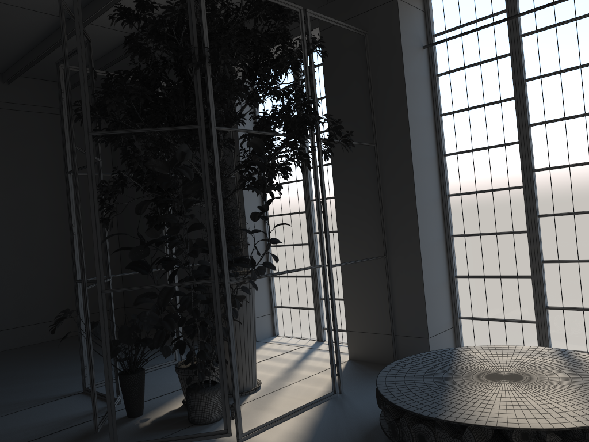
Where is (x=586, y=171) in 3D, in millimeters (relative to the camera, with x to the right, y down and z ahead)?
(2527, -431, 4415)

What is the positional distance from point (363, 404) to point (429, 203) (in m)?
2.08

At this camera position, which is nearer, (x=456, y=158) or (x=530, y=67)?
(x=530, y=67)

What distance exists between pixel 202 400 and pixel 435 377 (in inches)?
70.6

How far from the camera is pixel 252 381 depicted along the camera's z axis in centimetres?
477

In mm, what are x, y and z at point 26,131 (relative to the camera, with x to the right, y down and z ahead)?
(-4363, -1454, 8294)

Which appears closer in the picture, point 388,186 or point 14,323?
point 388,186

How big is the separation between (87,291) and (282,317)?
3524 millimetres

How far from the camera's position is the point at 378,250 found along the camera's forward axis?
5236mm

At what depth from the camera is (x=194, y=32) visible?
3.63m

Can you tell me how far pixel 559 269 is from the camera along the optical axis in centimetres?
460

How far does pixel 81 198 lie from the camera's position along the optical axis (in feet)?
29.1

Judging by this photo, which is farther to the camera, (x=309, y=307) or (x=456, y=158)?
(x=309, y=307)

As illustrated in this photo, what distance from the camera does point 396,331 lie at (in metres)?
5.14

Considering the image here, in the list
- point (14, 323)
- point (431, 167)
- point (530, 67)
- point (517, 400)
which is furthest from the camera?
point (14, 323)

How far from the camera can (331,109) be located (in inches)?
219

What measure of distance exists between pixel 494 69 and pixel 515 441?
3.52m

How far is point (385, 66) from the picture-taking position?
5075 millimetres

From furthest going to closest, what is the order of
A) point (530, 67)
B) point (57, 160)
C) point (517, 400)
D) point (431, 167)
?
point (57, 160)
point (431, 167)
point (530, 67)
point (517, 400)

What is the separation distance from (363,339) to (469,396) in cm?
235

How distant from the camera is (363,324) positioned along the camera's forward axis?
17.8 feet

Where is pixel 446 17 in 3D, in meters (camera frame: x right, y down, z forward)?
(1.55, -2.08, 5.21)

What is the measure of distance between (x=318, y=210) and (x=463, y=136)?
1.83 m
